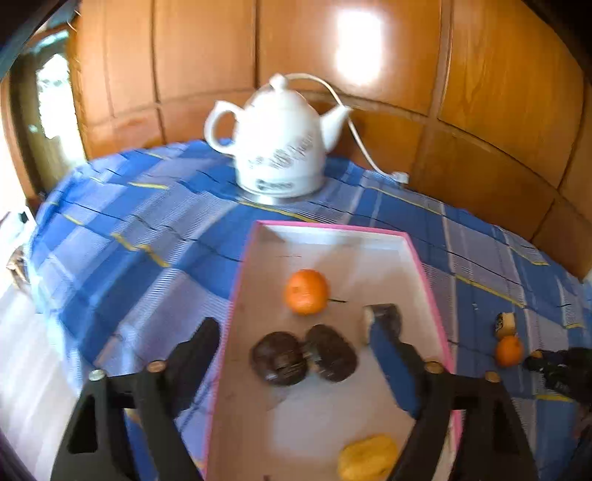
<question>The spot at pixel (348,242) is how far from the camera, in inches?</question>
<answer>approximately 10.8 in</answer>
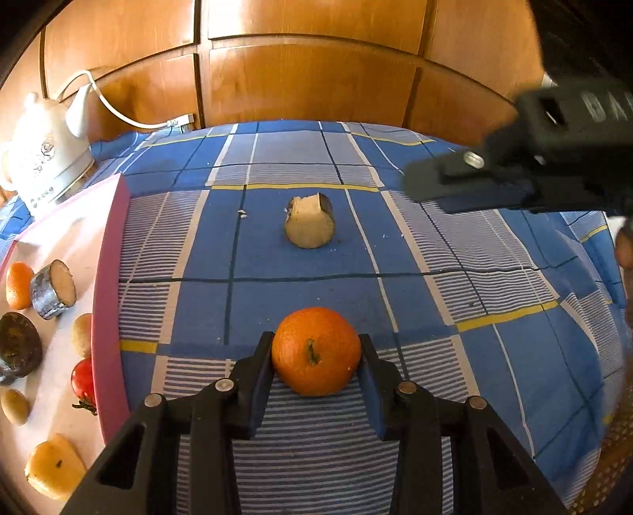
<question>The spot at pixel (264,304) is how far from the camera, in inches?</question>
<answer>approximately 5.4 in</answer>
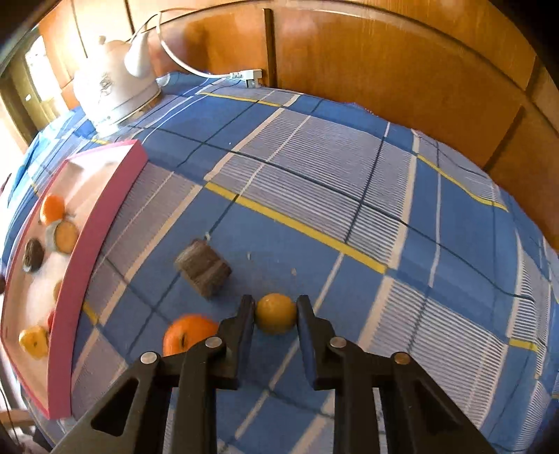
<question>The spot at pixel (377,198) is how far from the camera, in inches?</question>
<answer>approximately 6.7 in</answer>
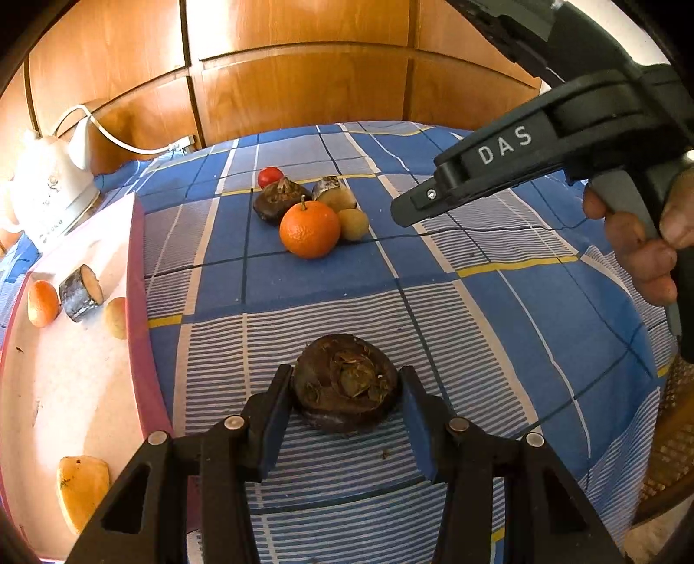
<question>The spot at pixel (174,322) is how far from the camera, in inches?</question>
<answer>approximately 5.5 in</answer>
